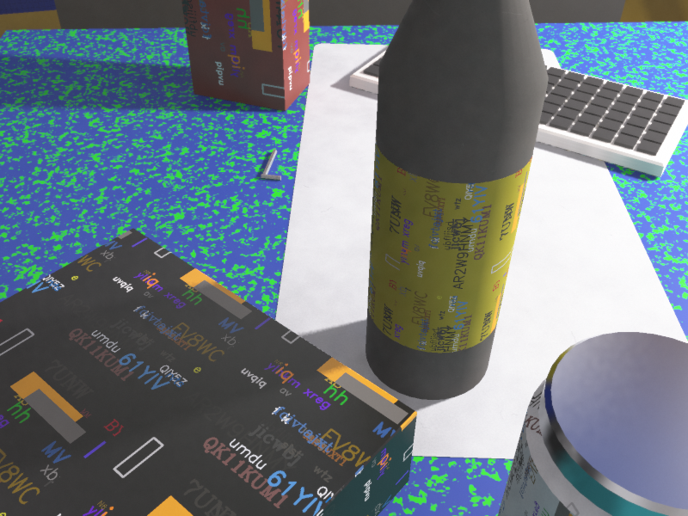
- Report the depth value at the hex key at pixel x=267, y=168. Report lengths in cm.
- 59.6 cm.
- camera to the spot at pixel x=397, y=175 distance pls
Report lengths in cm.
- 33.3 cm.
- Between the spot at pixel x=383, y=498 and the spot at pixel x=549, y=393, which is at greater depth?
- The spot at pixel x=383, y=498.
